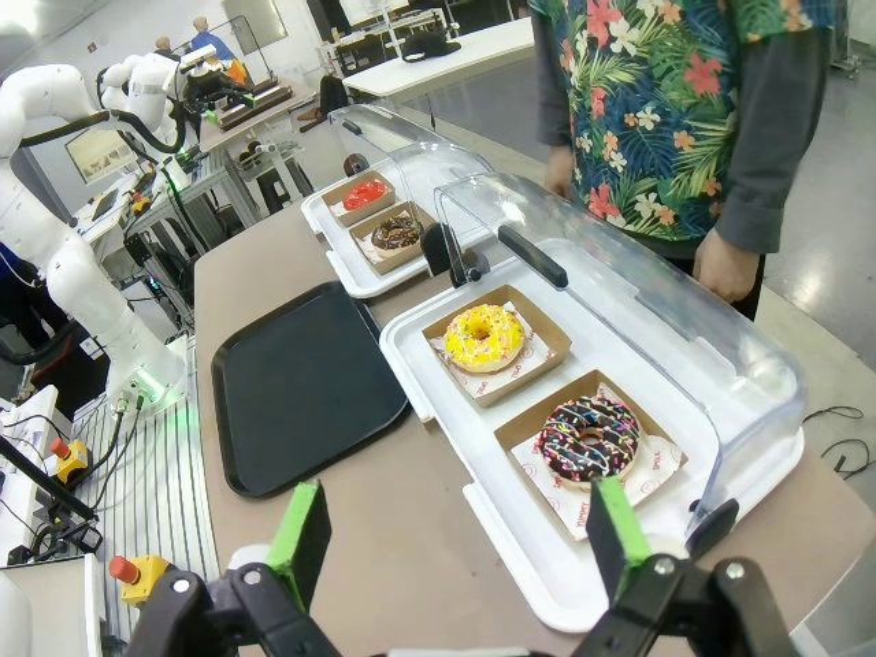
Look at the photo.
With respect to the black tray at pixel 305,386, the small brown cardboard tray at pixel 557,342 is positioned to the right in the frame.
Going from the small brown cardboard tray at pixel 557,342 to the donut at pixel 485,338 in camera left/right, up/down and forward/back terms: 7.8cm left, 0.5cm up and 4.1cm forward.
